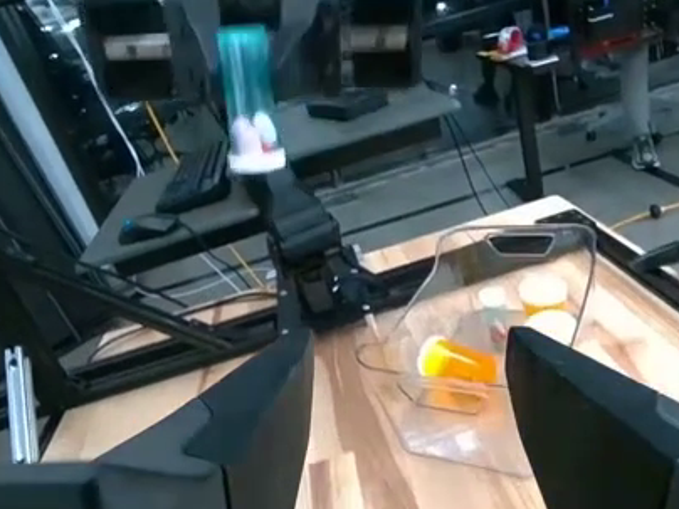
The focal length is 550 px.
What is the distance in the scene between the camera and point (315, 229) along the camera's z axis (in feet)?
2.19

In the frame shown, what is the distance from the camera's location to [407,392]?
1.815 ft

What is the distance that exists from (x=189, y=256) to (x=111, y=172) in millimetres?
3016

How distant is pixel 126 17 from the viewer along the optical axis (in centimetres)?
29.3

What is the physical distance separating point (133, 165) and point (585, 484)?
3.96 meters

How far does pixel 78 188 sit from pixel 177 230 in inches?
106.50

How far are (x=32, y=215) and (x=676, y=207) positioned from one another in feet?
10.48

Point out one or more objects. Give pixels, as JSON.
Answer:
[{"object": "white cap", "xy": [257, 153]}]

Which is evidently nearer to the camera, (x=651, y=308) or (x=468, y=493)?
(x=468, y=493)

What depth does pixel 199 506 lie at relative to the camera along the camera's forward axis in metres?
0.05

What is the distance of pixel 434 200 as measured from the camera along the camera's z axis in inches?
121.47

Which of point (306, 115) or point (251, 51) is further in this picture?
point (306, 115)

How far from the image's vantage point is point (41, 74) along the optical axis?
3.40m

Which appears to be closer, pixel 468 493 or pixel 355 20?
pixel 355 20

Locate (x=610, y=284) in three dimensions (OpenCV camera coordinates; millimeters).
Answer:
(317, 35, 616)

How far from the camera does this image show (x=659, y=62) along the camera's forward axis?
134.36 inches

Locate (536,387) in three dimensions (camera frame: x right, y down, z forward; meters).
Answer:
(0.033, 0.022, 0.088)

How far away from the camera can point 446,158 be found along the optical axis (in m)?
3.62
